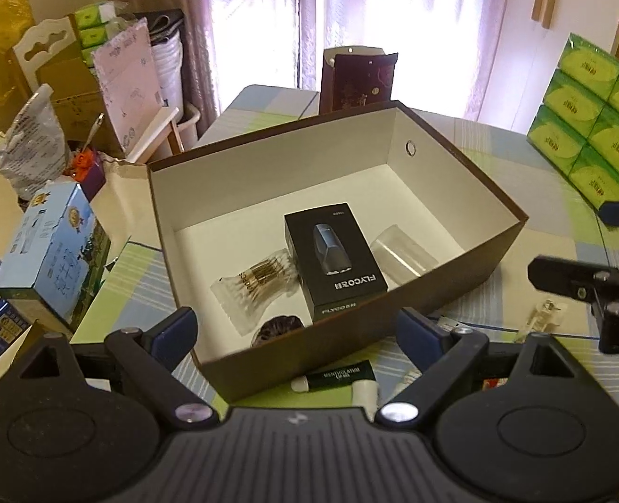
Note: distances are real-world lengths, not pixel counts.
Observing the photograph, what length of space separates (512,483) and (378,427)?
0.028 meters

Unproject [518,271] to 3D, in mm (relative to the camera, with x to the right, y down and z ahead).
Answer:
(278, 31, 406)

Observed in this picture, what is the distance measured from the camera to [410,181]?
48.2 centimetres

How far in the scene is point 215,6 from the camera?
1184 mm

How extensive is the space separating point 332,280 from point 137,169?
84.1 cm

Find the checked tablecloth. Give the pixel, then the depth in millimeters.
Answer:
[549,226], 457 millimeters

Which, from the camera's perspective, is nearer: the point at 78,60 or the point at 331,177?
the point at 331,177

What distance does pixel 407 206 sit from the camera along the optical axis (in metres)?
0.471

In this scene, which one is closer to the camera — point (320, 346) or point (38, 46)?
point (320, 346)

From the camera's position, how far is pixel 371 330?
312 millimetres

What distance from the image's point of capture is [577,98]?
1.437 feet

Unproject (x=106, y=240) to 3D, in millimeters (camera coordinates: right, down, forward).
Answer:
(-486, -19, 741)

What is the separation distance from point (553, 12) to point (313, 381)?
103.4cm

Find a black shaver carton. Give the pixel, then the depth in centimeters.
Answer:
(337,274), 35.5 centimeters

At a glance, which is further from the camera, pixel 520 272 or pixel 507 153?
pixel 507 153

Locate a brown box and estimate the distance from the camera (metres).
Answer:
[479,250], 0.295 metres

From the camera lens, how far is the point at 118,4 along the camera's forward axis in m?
0.924

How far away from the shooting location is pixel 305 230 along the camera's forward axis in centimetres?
39.0

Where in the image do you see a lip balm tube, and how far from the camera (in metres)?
(337, 377), 0.323 metres

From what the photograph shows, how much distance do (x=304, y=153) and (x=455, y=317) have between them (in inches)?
10.79

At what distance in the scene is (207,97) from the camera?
4.927 feet
